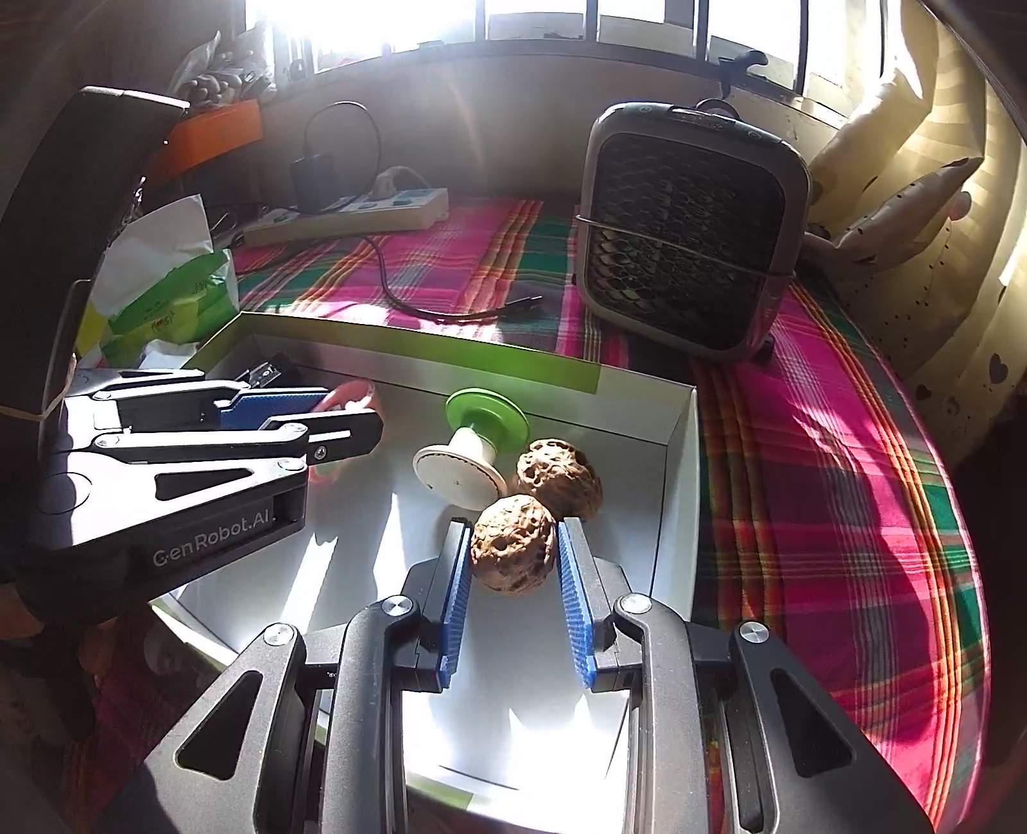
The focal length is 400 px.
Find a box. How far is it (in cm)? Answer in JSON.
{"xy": [515, 745], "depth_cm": 9.0}
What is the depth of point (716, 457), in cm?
16.1
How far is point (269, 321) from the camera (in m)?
0.185
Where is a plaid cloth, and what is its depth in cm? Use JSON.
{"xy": [832, 534], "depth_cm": 13.0}
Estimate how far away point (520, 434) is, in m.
0.141
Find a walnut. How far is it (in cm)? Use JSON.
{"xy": [515, 531], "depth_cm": 10.7}
